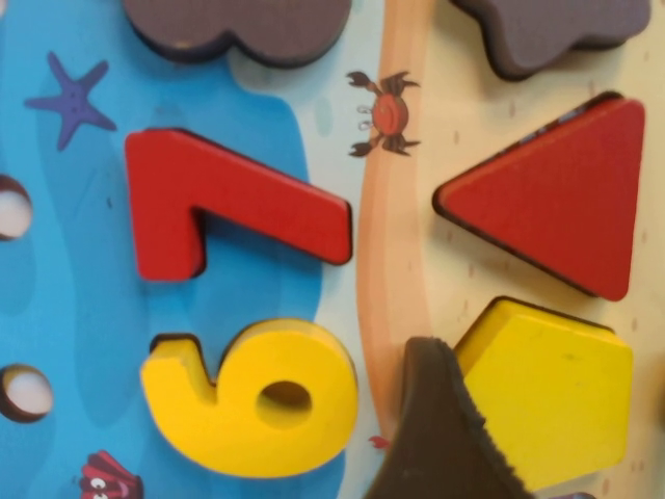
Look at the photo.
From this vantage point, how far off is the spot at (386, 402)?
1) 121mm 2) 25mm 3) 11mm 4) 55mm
1
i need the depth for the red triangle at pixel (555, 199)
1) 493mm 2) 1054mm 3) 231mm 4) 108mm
4
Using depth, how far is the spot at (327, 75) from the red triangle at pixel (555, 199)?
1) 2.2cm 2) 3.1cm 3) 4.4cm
3
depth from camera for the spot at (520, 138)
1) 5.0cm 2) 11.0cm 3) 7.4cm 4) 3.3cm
2
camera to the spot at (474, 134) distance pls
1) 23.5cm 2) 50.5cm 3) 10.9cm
3
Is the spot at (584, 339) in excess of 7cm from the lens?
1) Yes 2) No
1
